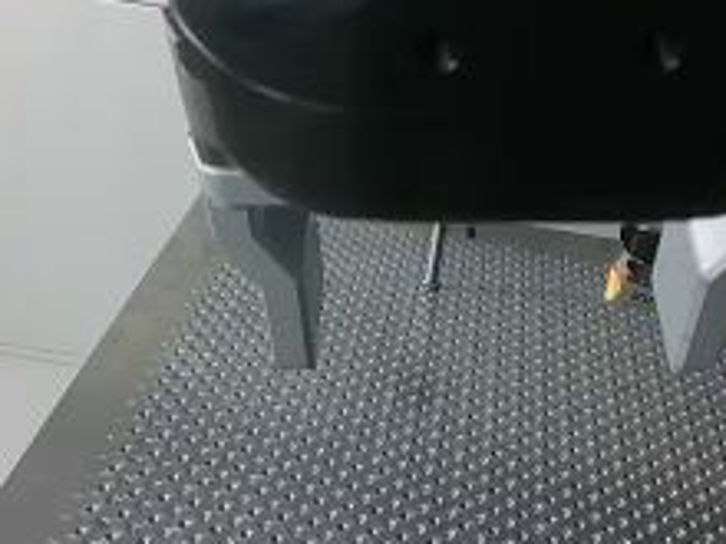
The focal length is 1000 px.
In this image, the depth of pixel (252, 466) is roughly 0.70 metres.
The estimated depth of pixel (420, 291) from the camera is 0.93 metres.
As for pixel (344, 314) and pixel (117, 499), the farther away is pixel (344, 314).
